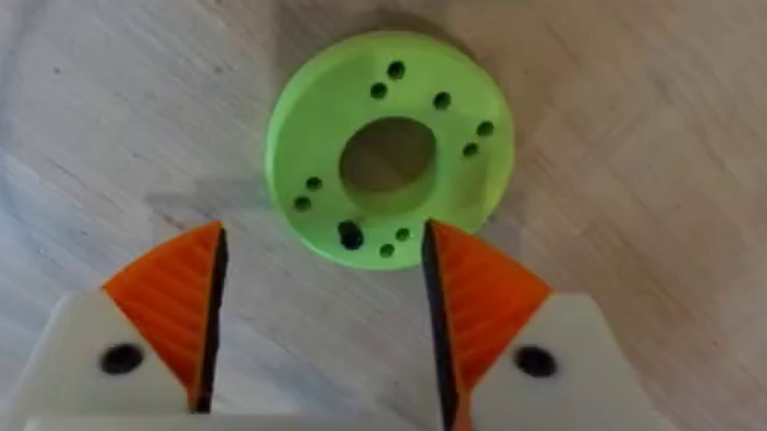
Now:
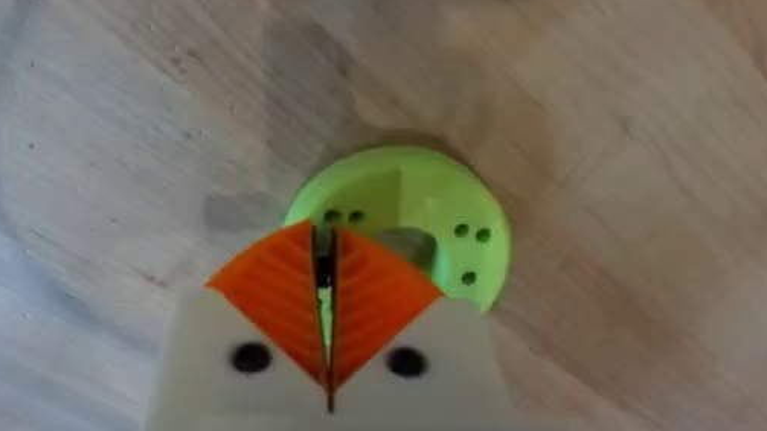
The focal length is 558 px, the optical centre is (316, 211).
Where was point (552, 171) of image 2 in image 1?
[585, 132]
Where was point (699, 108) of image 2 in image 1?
[738, 75]
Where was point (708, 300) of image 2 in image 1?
[727, 277]
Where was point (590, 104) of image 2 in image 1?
[630, 63]
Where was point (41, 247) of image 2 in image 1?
[60, 179]
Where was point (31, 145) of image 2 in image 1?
[57, 69]
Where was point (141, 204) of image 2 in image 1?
[165, 140]
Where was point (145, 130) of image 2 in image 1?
[175, 61]
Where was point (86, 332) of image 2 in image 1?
[98, 272]
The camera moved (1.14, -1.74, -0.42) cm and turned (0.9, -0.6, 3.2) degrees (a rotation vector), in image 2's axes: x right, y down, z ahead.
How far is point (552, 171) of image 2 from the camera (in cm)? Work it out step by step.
Match in image 1: (585, 132)
Lens distortion: small
Corrected for the turn = (585, 132) rotated by (-0.9, 0.6, -3.2) degrees = (587, 125)
Parallax in y = 125 - 171 = -46 px
Pixels from centre = 125 - 211 = -86 px
Depth = (focal length * move down - pixels from centre * move ahead) / parallax = (558 * (-1.74) - (-86) * (-0.42)) / (-46) = (-970.92 - 36.12) / (-46) = -1007.04 / (-46) = 21.9 cm
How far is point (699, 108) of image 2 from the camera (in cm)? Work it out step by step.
Match in image 1: (738, 75)
Lens distortion: small
Corrected for the turn = (738, 75) rotated by (-0.9, 0.6, -3.2) degrees = (737, 60)
Parallax in y = 60 - 108 = -48 px
Pixels from centre = 60 - 211 = -151 px
Depth = (focal length * move down - pixels from centre * move ahead) / parallax = (558 * (-1.74) - (-151) * (-0.42)) / (-48) = (-970.92 - 63.42) / (-48) = -1034.34 / (-48) = 21.5 cm
